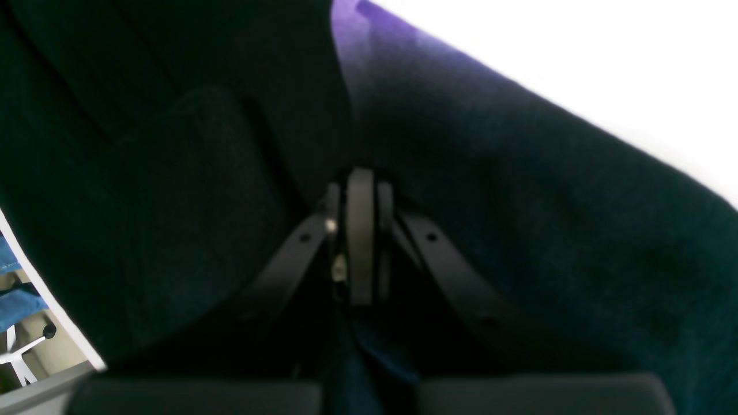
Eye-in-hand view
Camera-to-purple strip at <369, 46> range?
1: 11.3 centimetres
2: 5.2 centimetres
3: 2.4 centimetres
1: 11.3 centimetres
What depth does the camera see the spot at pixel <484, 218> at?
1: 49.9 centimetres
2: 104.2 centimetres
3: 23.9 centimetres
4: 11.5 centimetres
4: 11.5 centimetres
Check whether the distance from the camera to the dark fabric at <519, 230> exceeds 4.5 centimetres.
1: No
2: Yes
2: Yes
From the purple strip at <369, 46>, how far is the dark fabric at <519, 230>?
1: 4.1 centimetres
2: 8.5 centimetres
2: 8.5 centimetres
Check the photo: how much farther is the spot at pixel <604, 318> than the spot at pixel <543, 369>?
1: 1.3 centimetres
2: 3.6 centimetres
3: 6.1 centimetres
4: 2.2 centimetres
3: 6.1 centimetres
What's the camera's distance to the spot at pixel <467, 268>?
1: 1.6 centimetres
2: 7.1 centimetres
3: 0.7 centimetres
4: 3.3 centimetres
2: 7.1 centimetres
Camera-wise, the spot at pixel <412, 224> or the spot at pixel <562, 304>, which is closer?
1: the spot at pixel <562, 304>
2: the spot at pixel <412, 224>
2: the spot at pixel <412, 224>
